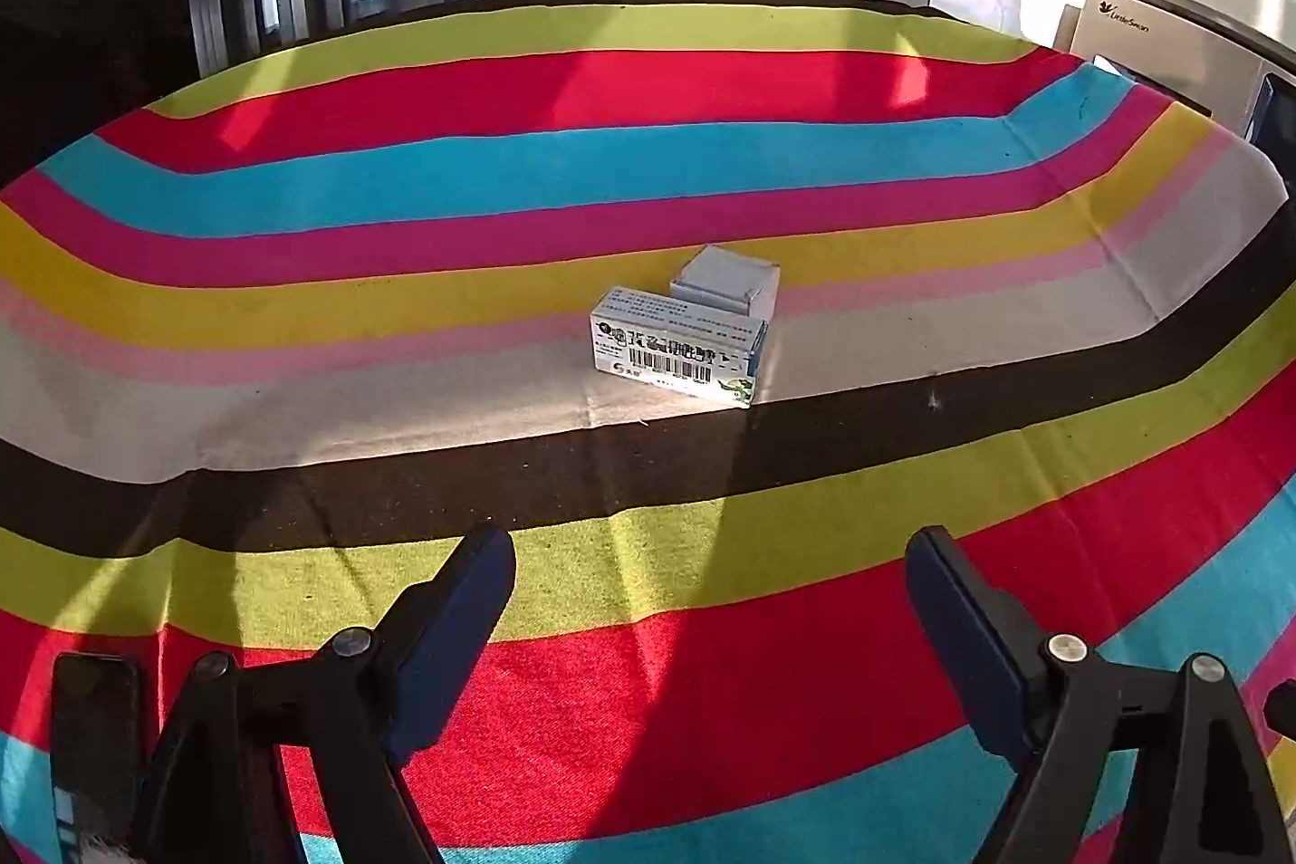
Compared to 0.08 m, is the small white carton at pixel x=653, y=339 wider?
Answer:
No.
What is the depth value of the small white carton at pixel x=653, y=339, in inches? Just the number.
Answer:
9.1
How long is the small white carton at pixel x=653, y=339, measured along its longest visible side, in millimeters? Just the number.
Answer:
74
